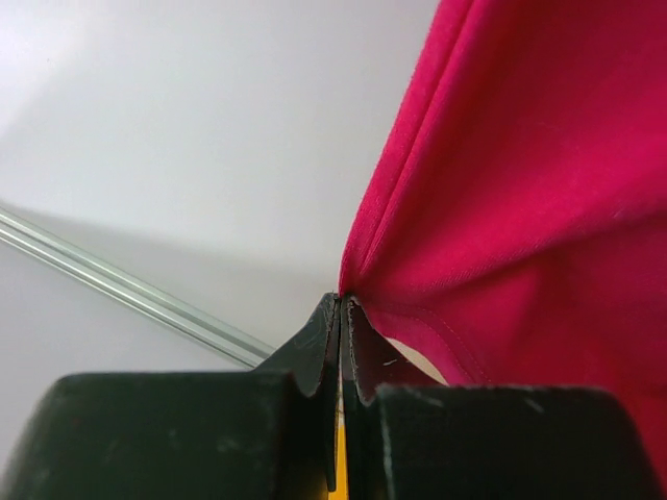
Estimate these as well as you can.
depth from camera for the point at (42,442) 31 millimeters
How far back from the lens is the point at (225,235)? 421 millimeters
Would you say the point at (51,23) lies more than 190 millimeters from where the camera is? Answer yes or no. yes
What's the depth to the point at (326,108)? 301 millimeters
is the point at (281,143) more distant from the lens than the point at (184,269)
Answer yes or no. no
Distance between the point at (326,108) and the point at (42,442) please 296 millimeters
